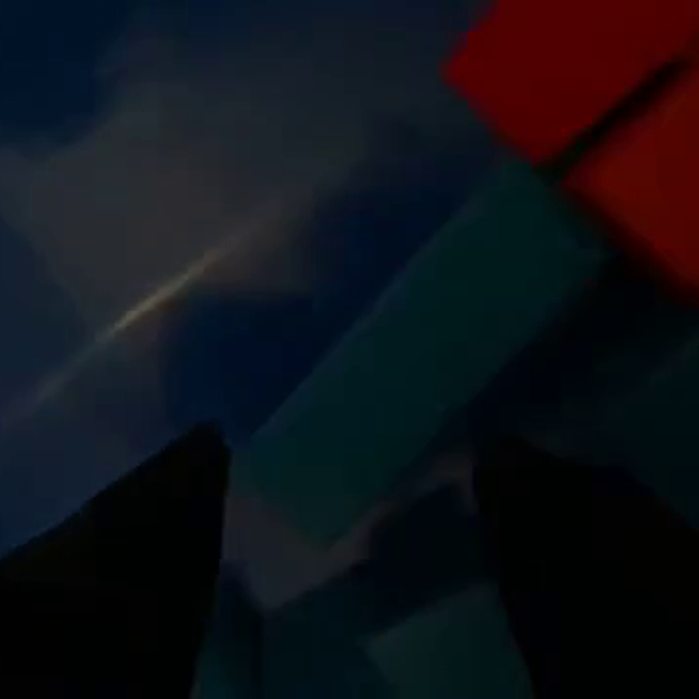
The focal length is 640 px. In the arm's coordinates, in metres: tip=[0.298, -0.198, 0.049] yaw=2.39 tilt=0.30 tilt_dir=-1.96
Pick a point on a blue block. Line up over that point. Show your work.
Blue block: at (408, 369)
Spot straight below the gripper: (348, 441)
Offset right in the picture ≈ 0.011 m
Offset up in the picture ≈ 0.014 m
Picture right, in the arm's axes = (cos(yaw), sin(yaw)) = (cos(2.39), sin(2.39)) = (-0.731, 0.683)
Picture up, in the arm's axes = (-sin(yaw), cos(yaw)) = (-0.683, -0.731)
Move = offset right × picture right + offset up × picture up = 0.011 × (-0.731, 0.683) + 0.014 × (-0.683, -0.731) = (-0.018, -0.003) m
New position = tip + move = (0.298, -0.198) + (-0.018, -0.003) = (0.280, -0.201) m
Distance to move = √((-0.018)² + (-0.003)²) = 0.018 m
Already lined up (within 0.02 m)? 0.018 < 0.02, so yes
